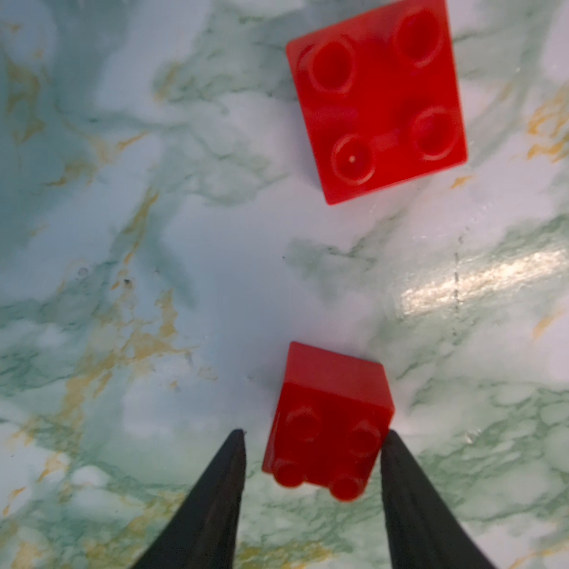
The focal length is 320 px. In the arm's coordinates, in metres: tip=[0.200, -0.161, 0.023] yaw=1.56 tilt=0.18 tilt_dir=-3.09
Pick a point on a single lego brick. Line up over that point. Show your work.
Single lego brick: at (328, 423)
Going straight down, the gripper lands at: (306, 447)
Gap right in the picture ~ 0.007 m
Gap up in the picture ~ 0.011 m
Picture right, in the arm's axes = (cos(yaw), sin(yaw)) = (cos(1.56), sin(1.56)) = (0.011, 1.000)
Picture up, in the arm's axes = (-sin(yaw), cos(yaw)) = (-1.000, 0.011)
Move = gap right * picture right + gap up * picture up = 0.007 * (0.011, 1.000) + 0.011 * (-1.000, 0.011) = (-0.011, 0.007) m
Goal = tip + move = (0.200, -0.161) + (-0.011, 0.007) = (0.189, -0.154) m
Distance to move = sqrt((-0.011)**2 + 0.007**2) = 0.013 m
Lined up before moving (within 0.02 m)? 0.013 < 0.02, so yes
